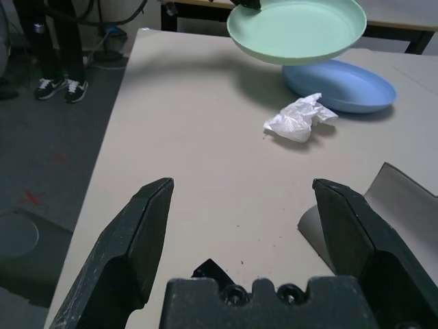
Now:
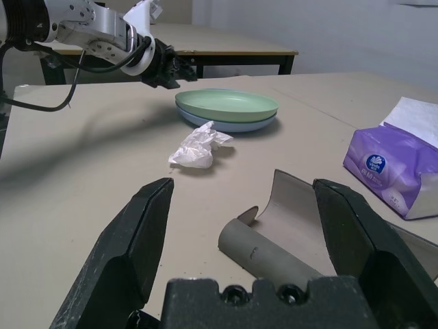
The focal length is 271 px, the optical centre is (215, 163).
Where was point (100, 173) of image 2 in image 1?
[197, 124]
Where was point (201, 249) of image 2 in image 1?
[280, 223]
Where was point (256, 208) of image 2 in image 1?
hidden
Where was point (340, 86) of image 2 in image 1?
out of view
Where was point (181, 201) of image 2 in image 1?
[269, 169]
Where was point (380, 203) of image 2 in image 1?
out of view
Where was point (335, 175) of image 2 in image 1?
out of view
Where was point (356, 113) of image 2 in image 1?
out of view
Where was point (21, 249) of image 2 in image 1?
[123, 175]
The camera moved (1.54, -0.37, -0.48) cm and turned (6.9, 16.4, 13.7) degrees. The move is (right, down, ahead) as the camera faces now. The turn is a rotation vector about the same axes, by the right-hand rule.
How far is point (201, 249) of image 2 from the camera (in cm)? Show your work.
Same point in image 1: (280, 223)
Lens distortion: small
Without the rotation = (280, 223) rotated by (-6.9, -16.4, -13.7) degrees = (219, 247)
Parallax in x = 219 − 201 = 18 px
Pixels from centre = 219 − 215 = 4 px
Depth = (focal length × move right − pixels from centre × move ahead) ÷ parallax = (271 × 1.54 − 4 × (-0.48)) ÷ 18 = (417.34 − (-1.92)) ÷ 18 = 419.26 ÷ 18 = 23.3 cm
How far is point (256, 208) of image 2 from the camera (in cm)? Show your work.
Same point in image 1: hidden, so can't triangulate
Depth ≈ 26.2 cm
